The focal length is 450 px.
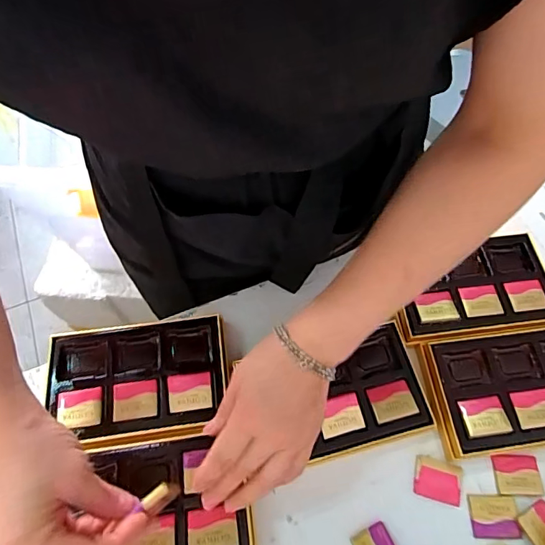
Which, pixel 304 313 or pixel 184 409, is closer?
pixel 304 313

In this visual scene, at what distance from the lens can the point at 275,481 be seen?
35.1 centimetres

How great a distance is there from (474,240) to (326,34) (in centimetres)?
20.7

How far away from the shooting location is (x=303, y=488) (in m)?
0.428

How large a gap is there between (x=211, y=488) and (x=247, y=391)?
81 mm

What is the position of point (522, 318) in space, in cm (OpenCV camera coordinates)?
(25.2, 4.5, 46.0)

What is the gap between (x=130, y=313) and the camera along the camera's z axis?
1032 mm

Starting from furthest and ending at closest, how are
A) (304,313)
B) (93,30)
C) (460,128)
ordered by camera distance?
(304,313)
(460,128)
(93,30)

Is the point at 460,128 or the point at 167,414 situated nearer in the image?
the point at 460,128

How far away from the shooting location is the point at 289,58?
147 mm

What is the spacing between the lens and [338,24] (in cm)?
12.5

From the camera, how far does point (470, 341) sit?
456 mm

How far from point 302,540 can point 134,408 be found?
18.5cm

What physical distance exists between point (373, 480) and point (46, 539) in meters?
0.271

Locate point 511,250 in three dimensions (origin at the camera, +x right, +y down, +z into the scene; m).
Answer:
(0.264, -0.026, 0.497)

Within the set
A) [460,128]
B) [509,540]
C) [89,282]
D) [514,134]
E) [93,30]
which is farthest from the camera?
[89,282]

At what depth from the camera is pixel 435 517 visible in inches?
16.36

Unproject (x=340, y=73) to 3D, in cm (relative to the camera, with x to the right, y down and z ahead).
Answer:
(2.4, -7.1, 15.3)

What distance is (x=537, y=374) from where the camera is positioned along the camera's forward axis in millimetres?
440

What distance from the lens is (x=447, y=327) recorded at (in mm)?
457

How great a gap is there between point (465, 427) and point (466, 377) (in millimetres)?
48

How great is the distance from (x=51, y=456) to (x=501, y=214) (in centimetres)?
32.0

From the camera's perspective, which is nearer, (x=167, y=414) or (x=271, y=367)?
(x=271, y=367)
